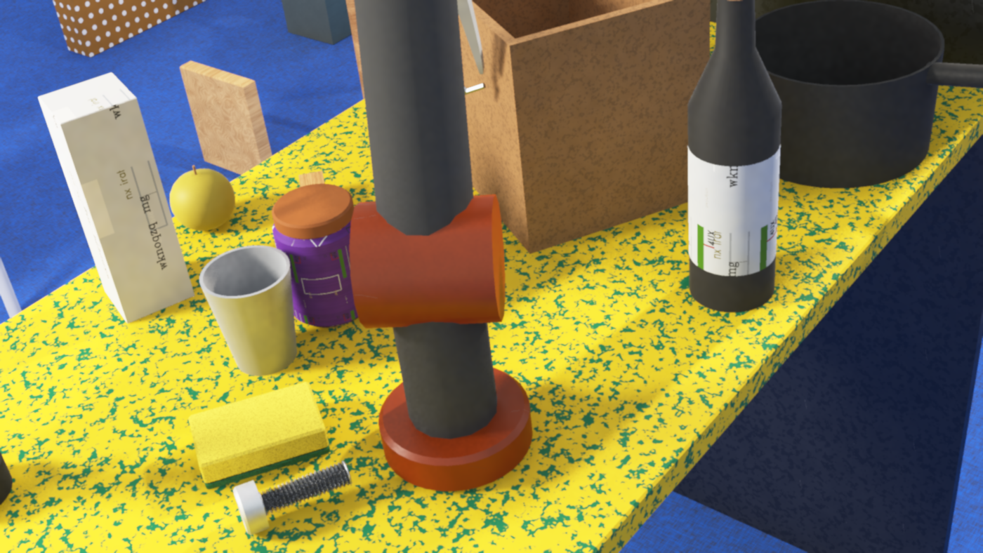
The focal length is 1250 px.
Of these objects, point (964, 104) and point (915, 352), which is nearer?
point (964, 104)

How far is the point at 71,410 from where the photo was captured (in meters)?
1.087

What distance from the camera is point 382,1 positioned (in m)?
0.821

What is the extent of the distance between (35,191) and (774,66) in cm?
236.6

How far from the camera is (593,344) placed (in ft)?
3.574

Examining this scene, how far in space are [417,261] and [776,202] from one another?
360 millimetres

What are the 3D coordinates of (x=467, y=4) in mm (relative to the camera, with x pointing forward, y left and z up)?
(1047, 20, 227)

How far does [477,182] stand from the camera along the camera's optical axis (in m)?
1.305

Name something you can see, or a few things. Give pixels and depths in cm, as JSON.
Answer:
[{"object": "box", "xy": [118, 194], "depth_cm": 111.8}, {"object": "cup", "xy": [254, 315], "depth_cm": 105.2}]

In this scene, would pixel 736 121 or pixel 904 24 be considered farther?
pixel 904 24

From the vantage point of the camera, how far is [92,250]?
47.06 inches

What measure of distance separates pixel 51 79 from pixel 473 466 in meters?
3.192

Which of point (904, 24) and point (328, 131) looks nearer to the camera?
point (904, 24)

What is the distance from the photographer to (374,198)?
4.343ft

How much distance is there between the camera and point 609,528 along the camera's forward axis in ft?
3.002

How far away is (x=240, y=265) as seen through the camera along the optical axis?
3.617 ft

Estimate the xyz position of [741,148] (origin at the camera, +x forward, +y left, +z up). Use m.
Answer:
(1.010, -0.202, 0.103)

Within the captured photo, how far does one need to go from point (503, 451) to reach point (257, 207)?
0.505 meters
